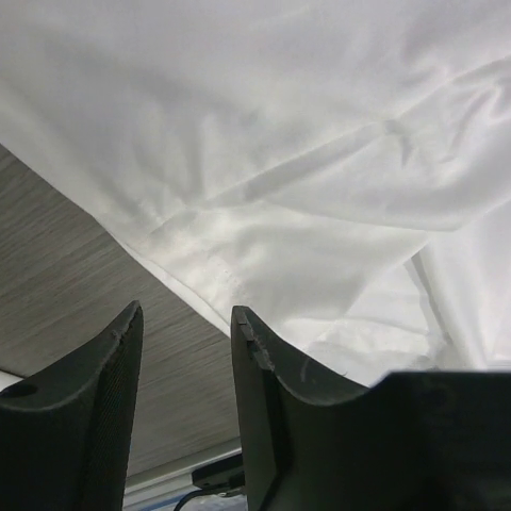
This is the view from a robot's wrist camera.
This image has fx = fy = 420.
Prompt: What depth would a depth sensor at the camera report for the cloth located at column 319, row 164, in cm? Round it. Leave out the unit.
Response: 15

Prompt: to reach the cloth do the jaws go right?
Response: Yes.

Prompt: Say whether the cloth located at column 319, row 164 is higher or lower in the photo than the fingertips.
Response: Higher.

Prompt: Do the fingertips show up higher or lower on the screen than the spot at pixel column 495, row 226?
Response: Lower.

